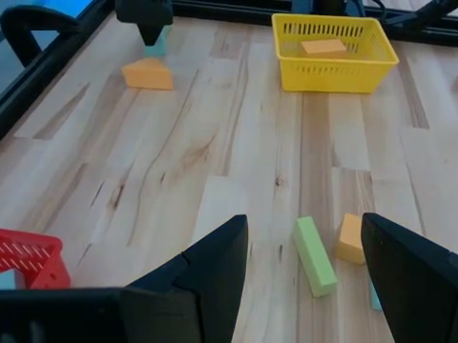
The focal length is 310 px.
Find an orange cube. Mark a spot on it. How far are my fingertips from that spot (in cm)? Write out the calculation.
Where the fingertips would meet: pixel (304, 228), depth ≈ 11.0 cm
Orange cube: pixel (349, 236), depth ≈ 25.8 cm
Forward = object depth - fingertip depth = 25.8 - 11.0 = 14.8 cm
Right of the fingertips ≈ 5.1 cm
Down from the fingertips ≈ 3.3 cm
Straight-line distance = √(forward² + right² + down²) = √(14.8² + 5.1² + 3.3²) = 16.0 cm
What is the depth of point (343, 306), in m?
0.25
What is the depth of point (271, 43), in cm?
48.5
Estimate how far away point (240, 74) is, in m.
0.43
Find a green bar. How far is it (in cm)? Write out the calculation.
Location: (316, 254)
Opposite edges: (300, 217), (327, 294)
Apparent size = √((327 - 300)² + (294 - 217)²) = 82 px
Physical size ≈ 6.5 cm
Depth = focal length · physical size / apparent size = 310 · 6.5 / 82 = 24.6 cm
